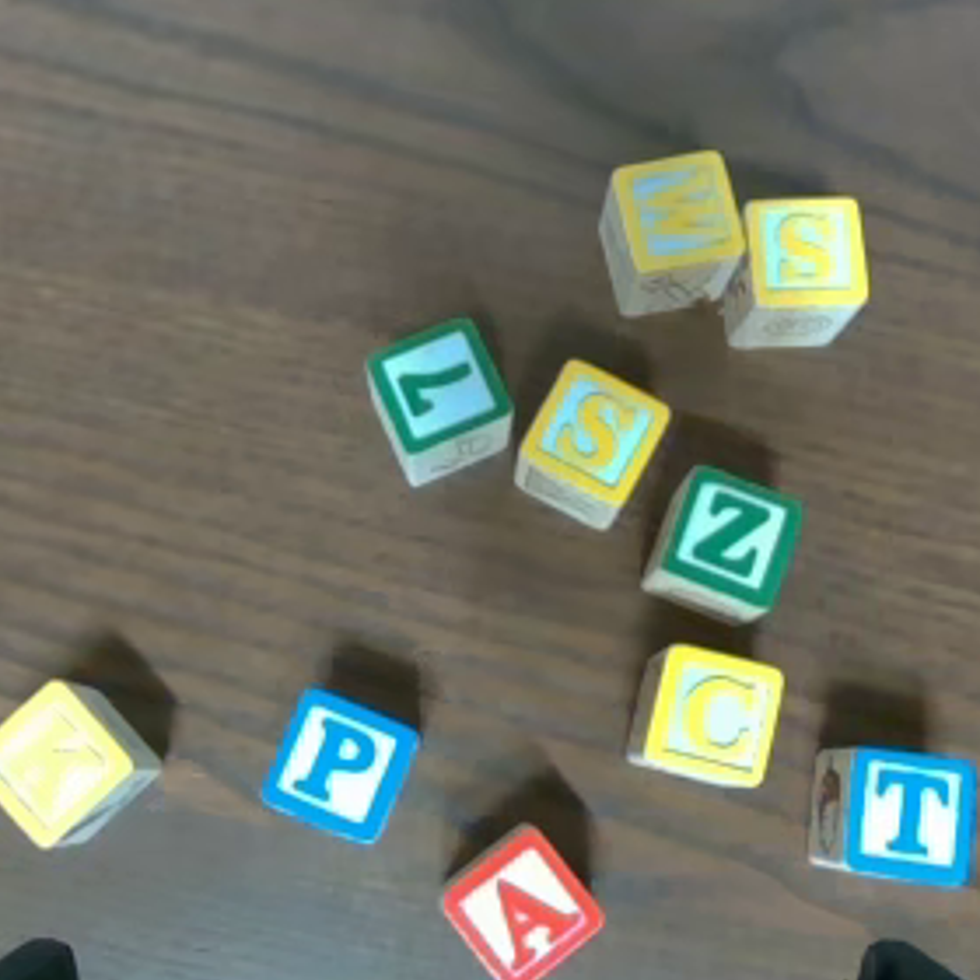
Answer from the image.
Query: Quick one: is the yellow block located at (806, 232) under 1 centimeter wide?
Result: No.
